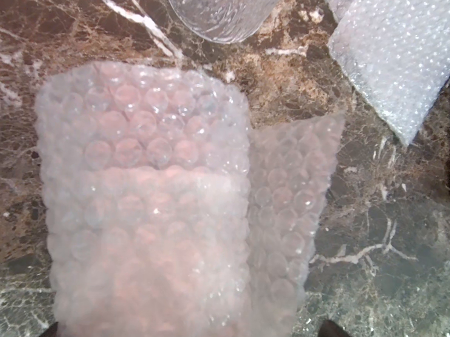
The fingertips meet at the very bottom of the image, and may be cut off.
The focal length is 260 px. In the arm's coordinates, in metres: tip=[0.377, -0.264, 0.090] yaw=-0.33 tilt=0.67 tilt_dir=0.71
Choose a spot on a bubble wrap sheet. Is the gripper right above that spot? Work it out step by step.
Bubble wrap sheet: pixel (406, 30)
Going straight down, the gripper lands at: (149, 285)
Offset right in the picture ~ 0.245 m
Offset up in the picture ~ 0.210 m
Picture right, in the arm's axes = (cos(yaw), sin(yaw)) = (cos(-0.33), sin(-0.33)) = (0.946, -0.324)
Picture up, in the arm's axes = (-sin(yaw), cos(yaw)) = (0.324, 0.946)
Move = offset right * picture right + offset up * picture up = 0.245 * (0.946, -0.324) + 0.210 * (0.324, 0.946) = (0.300, 0.119) m
Goal = tip + move = (0.377, -0.264) + (0.300, 0.119) = (0.677, -0.145) m
Distance to move = sqrt(0.300**2 + 0.119**2) = 0.323 m
Lined up (within 0.02 m)? 0.323 >= 0.02, so no
